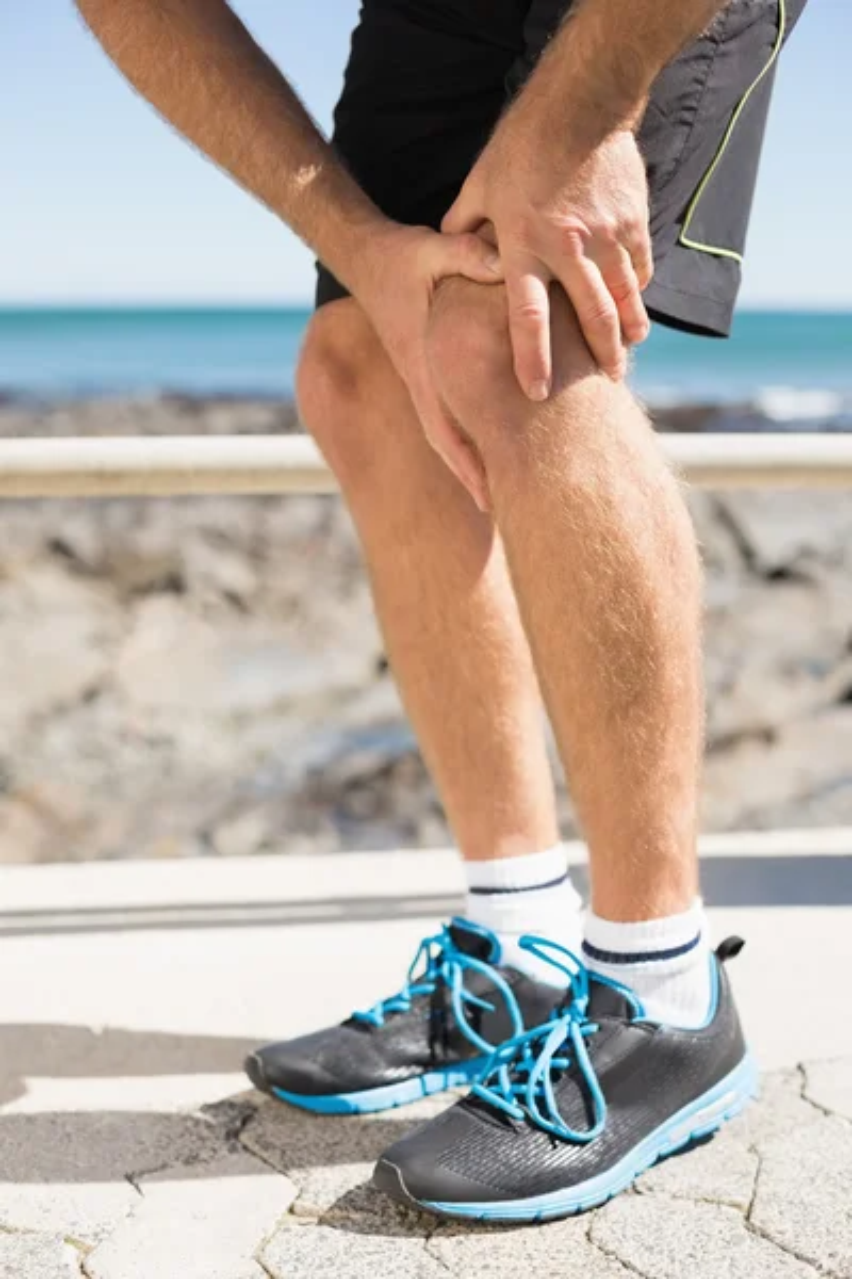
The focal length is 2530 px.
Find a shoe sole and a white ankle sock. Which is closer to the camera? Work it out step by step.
Shoe sole: pixel (608, 1182), depth ≈ 152.3 cm
White ankle sock: pixel (527, 904), depth ≈ 170.6 cm
Depths: 152.3 < 170.6
Closer: shoe sole
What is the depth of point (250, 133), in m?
1.649
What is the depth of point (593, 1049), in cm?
155.5
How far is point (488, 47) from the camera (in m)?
1.686
